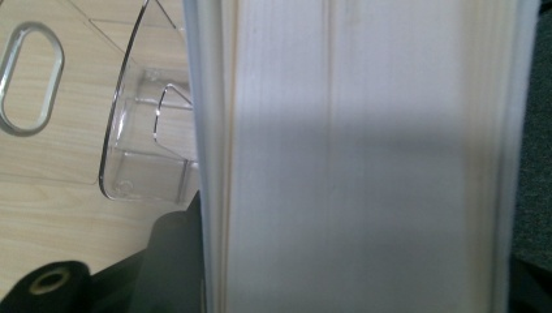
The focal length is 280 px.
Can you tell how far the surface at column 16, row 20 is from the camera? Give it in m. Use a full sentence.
Relative to the camera, the surface at column 16, row 20 sits at a depth of 0.345 m.
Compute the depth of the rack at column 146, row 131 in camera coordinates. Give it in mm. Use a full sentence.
The rack at column 146, row 131 sits 305 mm from the camera.
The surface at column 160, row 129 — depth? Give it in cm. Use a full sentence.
The camera sees the surface at column 160, row 129 at a depth of 30.4 cm.
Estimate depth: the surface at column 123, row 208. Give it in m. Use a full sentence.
The z-distance from the camera to the surface at column 123, row 208 is 0.292 m.
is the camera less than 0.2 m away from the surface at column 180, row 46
No
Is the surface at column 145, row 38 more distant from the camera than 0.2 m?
Yes
